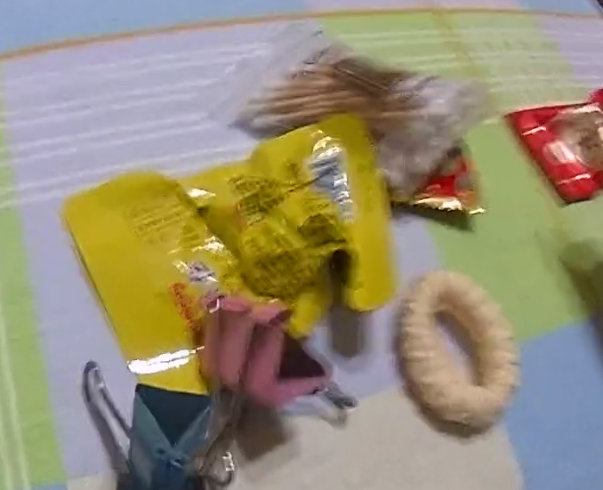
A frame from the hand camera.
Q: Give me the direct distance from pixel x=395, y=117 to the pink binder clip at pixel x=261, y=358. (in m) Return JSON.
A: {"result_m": 0.11}
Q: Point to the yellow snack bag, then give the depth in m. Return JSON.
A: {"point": [248, 234], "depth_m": 0.21}
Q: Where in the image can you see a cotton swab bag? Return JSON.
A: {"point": [355, 105]}
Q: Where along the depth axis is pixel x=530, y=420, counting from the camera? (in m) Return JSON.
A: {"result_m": 0.22}
